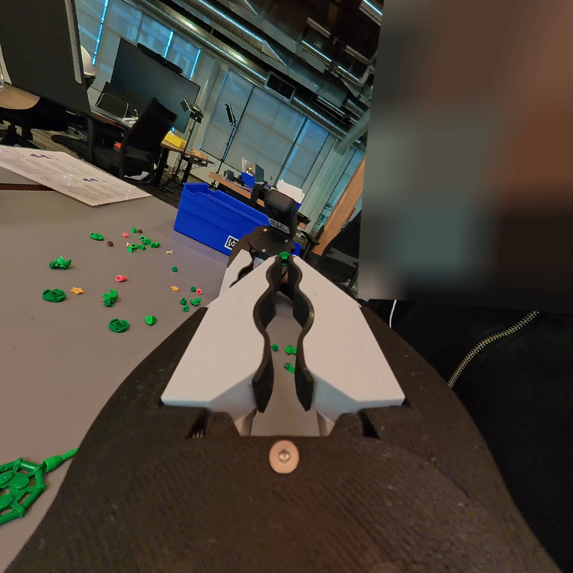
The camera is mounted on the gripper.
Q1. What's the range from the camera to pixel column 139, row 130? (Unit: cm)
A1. 184.8 centimetres

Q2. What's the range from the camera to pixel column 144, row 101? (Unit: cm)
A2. 500.1 centimetres

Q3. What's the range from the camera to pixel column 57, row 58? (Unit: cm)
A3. 31.4 centimetres

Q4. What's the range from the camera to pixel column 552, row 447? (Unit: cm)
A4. 16.8 centimetres

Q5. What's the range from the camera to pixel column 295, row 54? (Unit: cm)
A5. 422.0 centimetres

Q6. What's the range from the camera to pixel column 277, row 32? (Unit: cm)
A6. 367.3 centimetres

